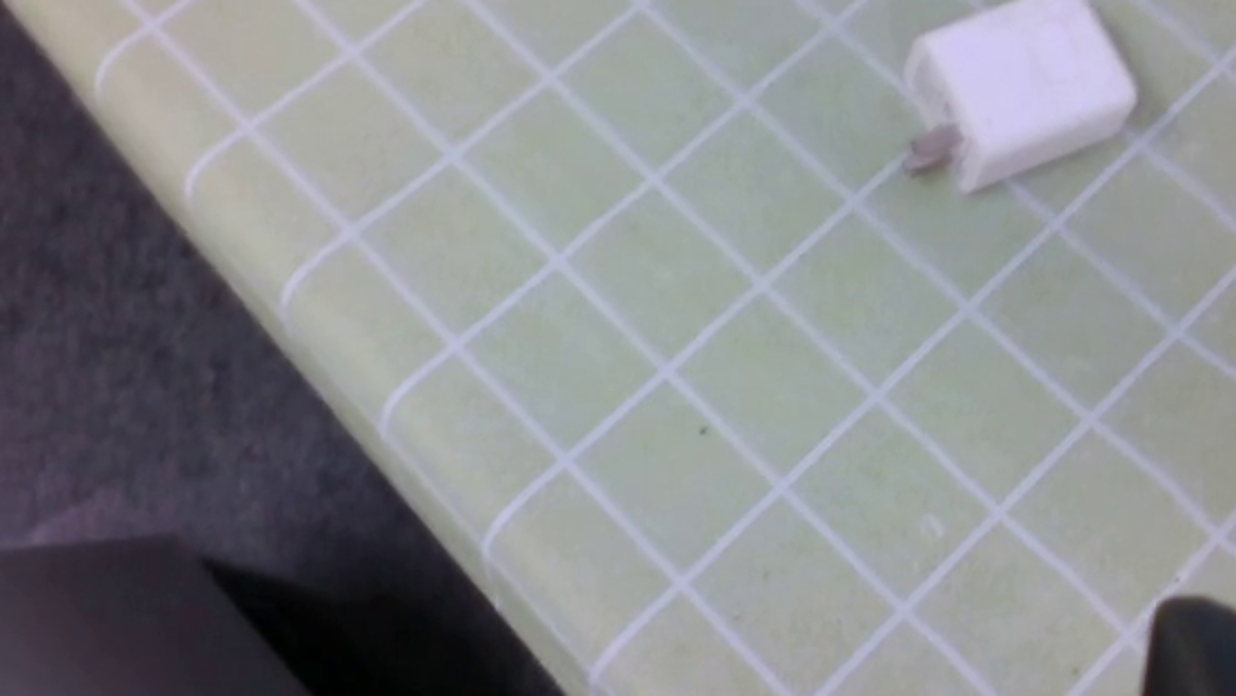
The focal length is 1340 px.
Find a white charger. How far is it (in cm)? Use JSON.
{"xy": [1019, 83], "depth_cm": 39.2}
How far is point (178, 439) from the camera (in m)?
1.060
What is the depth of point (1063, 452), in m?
0.386
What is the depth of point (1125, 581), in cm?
37.4
